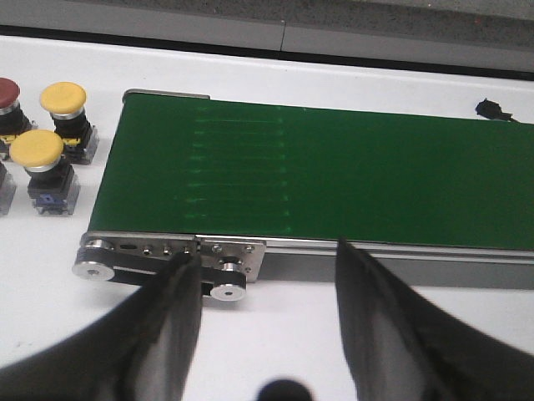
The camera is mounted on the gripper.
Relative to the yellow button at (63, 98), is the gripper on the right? Yes
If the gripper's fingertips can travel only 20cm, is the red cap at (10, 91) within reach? No
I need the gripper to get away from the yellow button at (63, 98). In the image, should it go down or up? Down
